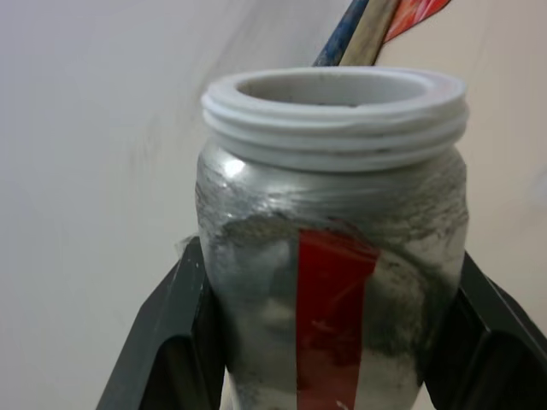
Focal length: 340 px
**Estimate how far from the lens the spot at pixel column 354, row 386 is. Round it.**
Around 6cm.

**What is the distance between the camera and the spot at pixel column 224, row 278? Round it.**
Around 6cm.

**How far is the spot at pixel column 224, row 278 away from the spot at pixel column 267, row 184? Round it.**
Around 2cm.

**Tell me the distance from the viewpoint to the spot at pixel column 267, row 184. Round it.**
Around 6cm.

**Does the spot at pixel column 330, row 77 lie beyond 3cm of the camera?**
Yes.

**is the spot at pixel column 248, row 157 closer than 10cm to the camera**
Yes.

